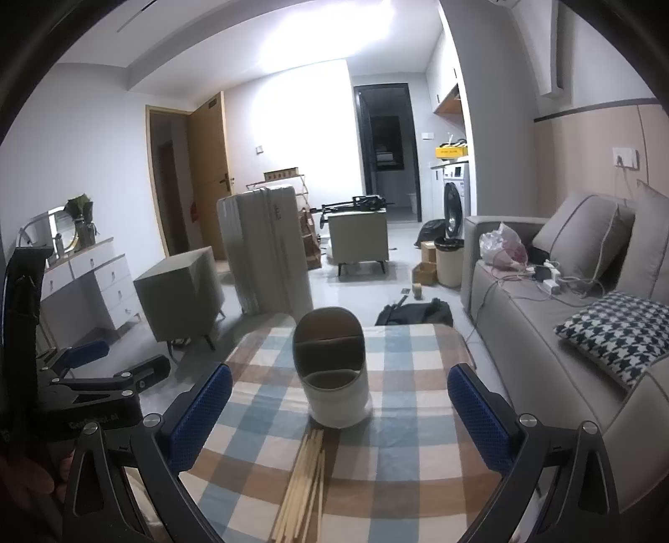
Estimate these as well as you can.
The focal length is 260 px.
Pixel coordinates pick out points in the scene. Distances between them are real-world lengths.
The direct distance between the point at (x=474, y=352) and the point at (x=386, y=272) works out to 1.1 m.
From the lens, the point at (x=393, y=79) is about 2.6 m away.
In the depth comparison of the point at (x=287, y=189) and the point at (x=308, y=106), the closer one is the point at (x=287, y=189).
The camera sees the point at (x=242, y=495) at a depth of 0.3 m.
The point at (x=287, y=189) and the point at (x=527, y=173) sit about 1.6 m from each other.
